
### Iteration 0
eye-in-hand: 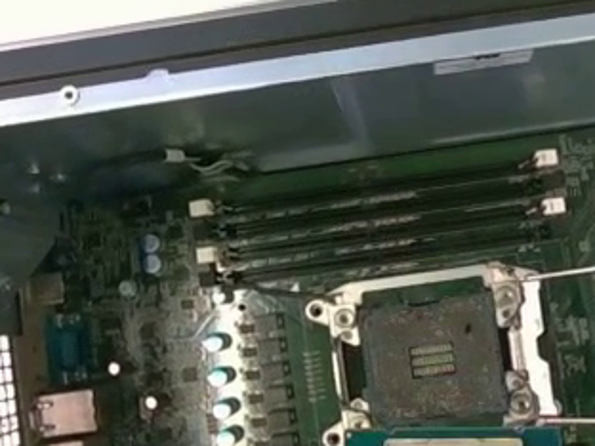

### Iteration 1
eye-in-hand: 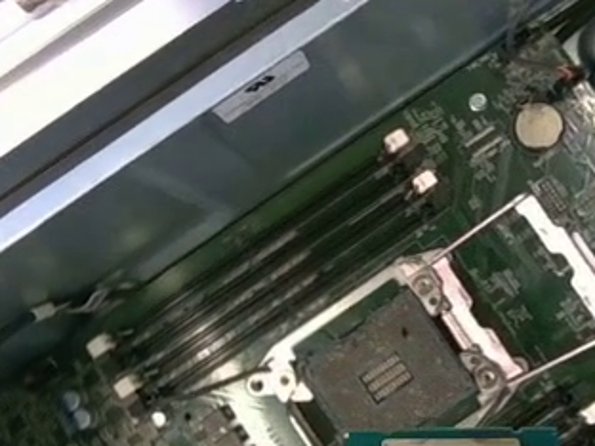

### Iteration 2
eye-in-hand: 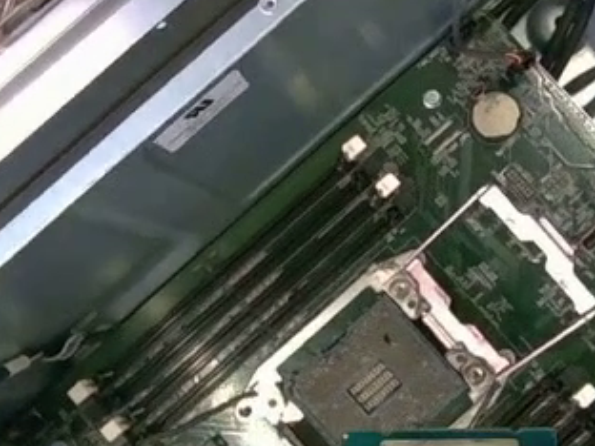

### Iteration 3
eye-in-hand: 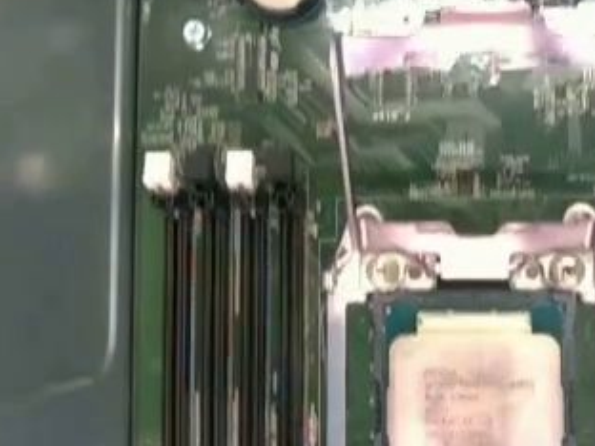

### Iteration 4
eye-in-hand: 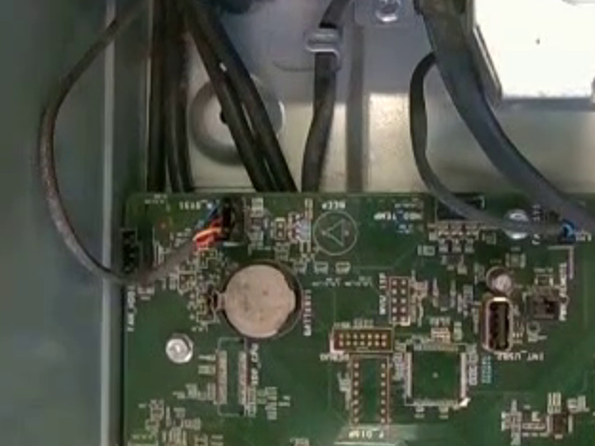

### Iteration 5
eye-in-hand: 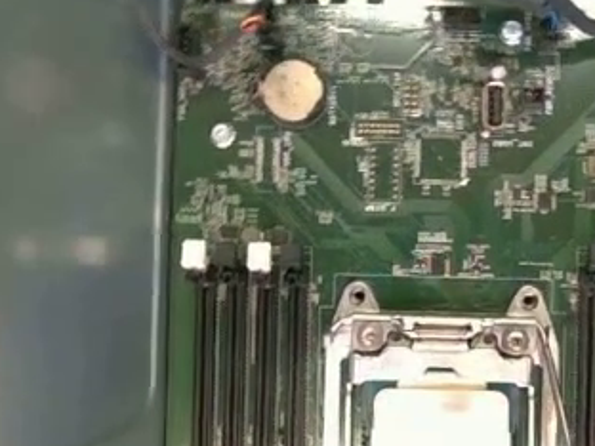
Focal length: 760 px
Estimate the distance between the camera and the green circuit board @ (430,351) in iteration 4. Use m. 0.207 m from the camera.
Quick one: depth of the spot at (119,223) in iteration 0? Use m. About 0.350 m from the camera.
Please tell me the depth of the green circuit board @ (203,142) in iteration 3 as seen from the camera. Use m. Approximately 0.209 m.
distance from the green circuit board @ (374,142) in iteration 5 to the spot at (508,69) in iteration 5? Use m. Best guess: 0.050 m.
